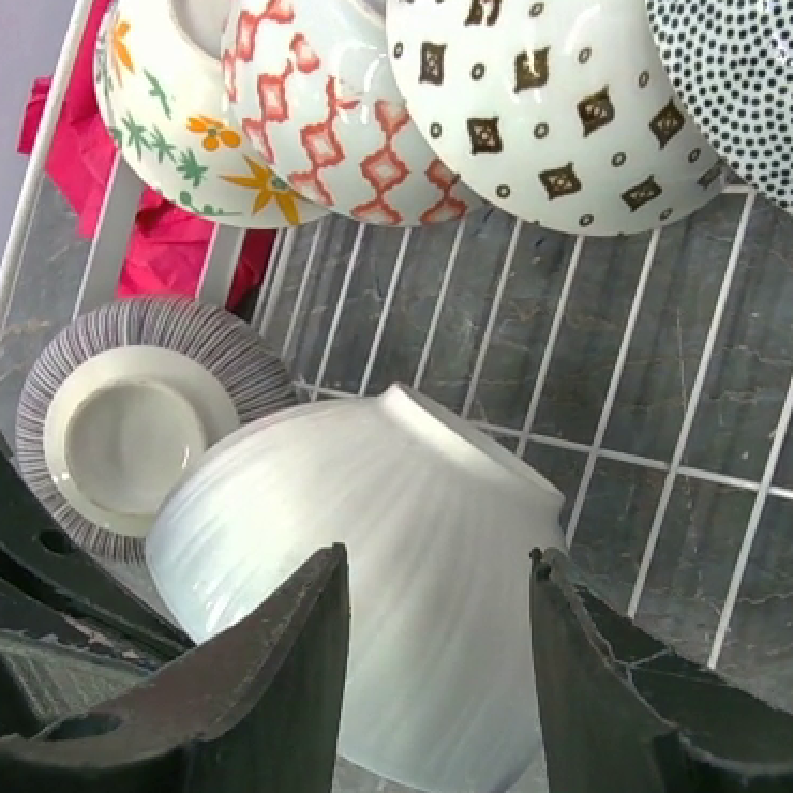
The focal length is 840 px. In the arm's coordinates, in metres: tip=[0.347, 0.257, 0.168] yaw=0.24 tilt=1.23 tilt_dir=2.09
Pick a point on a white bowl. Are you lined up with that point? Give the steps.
White bowl: pixel (436, 511)
Where the gripper would land, going straight down: (731, 623)
Error right in the image ≈ -0.019 m
Error up in the image ≈ 0.017 m
Image right, in the arm's axes = (cos(yaw), sin(yaw)) = (cos(0.24), sin(0.24)) = (0.971, 0.238)
Image up, in the arm's axes = (-sin(yaw), cos(yaw)) = (-0.238, 0.971)
Move = error right · image right + error up · image up = -0.019 · (0.971, 0.238) + 0.017 · (-0.238, 0.971) = (-0.022, 0.012) m
Goal = tip + move = (0.347, 0.257) + (-0.022, 0.012) = (0.325, 0.269) m
Length of the move = √((-0.022)² + 0.012²) = 0.025 m
Lined up (within 0.02 m)? 0.025 ≥ 0.02, so no
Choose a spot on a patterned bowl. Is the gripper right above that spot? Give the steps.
Patterned bowl: pixel (526, 65)
Where the gripper would land, going straight down: (731, 623)
Error right in the image ≈ 0.004 m
Error up in the image ≈ 0.123 m
Image right, in the arm's axes = (cos(yaw), sin(yaw)) = (cos(0.24), sin(0.24)) = (0.971, 0.238)
Image up, in the arm's axes = (-sin(yaw), cos(yaw)) = (-0.238, 0.971)
Move = error right · image right + error up · image up = 0.004 · (0.971, 0.238) + 0.123 · (-0.238, 0.971) = (-0.025, 0.120) m
Goal = tip + move = (0.347, 0.257) + (-0.025, 0.120) = (0.322, 0.377) m
Length of the move = √((-0.025)² + 0.120²) = 0.123 m
Lined up (within 0.02 m)? 0.123 ≥ 0.02, so no
